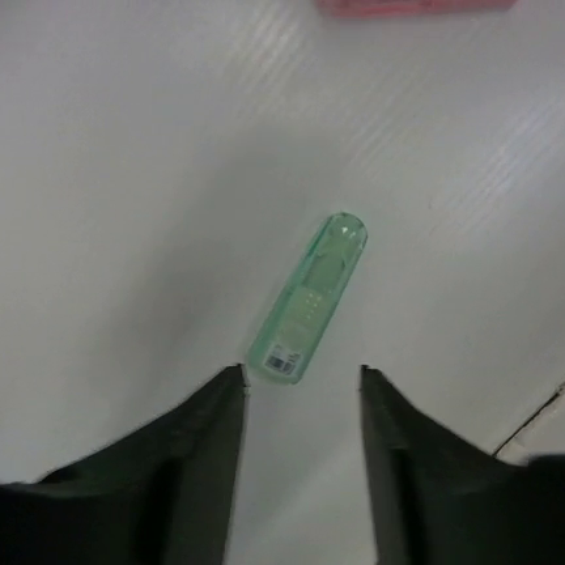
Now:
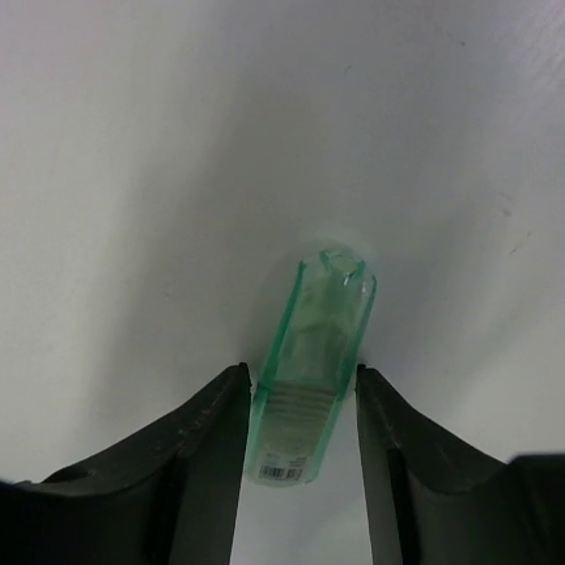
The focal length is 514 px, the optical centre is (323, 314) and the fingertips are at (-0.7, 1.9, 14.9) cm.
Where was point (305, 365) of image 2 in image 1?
[316, 279]
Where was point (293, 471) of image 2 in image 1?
[289, 365]
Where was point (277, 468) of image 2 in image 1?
[280, 359]
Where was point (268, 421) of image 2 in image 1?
[282, 317]
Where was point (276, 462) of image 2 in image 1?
[280, 353]
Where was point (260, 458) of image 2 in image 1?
[270, 349]
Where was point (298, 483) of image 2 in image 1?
[290, 377]
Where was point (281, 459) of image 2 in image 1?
[284, 352]
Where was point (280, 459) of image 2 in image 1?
[283, 351]
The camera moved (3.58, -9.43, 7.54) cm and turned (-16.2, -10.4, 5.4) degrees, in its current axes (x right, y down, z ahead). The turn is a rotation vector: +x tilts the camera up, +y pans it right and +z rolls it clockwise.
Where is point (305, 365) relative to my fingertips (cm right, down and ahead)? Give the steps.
Match in image 1: (316, 279)
Lens distortion: small
Corrected for the turn = (316, 279) rotated by (16.2, 10.4, -5.4) degrees = (402, 120)
Parallax in y = 120 - 365 = -245 px
Pixels from centre = 120 - 314 = -194 px
Depth = (focal length * move down - pixels from centre * move ahead) / parallax = (514 * (-9.43) - (-194) * 7.54) / (-245) = (-4847.02 - (-1462.76)) / (-245) = -3384.26 / (-245) = 13.8 cm
Right of the camera = (x - centre x) * depth / focal length = (305 - 323) * 13.8 / 514 = -0.5 cm
Down from the camera = (y - centre y) * depth / focal length = (365 - 314) * 13.8 / 514 = 1.4 cm
Offset = (right, down, depth) - fingertips = (-0.5, 1.4, 13.8) - (-0.7, 1.9, 14.9) = (0.2, -0.5, -1.1) cm
Would the fingertips close on that exact spot? maybe
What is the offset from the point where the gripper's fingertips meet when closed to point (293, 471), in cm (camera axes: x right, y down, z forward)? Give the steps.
Match in image 1: (289, 365)
Lens distortion: small
Corrected for the turn = (289, 365) rotated by (16.2, 10.4, -5.4) degrees = (381, 217)
Parallax in y = 217 - 471 = -254 px
Pixels from centre = 217 - 314 = -97 px
Depth = (focal length * move down - pixels from centre * move ahead) / parallax = (514 * (-9.43) - (-97) * 7.54) / (-254) = (-4847.02 - (-731.38)) / (-254) = -4115.64 / (-254) = 16.2 cm
Right of the camera = (x - centre x) * depth / focal length = (293 - 323) * 16.2 / 514 = -0.9 cm
Down from the camera = (y - centre y) * depth / focal length = (471 - 314) * 16.2 / 514 = 4.9 cm
Offset = (right, down, depth) - fingertips = (-0.9, 4.9, 16.2) - (-0.7, 1.9, 14.9) = (-0.2, 3.0, 1.3) cm
Would the fingertips close on that exact spot? no
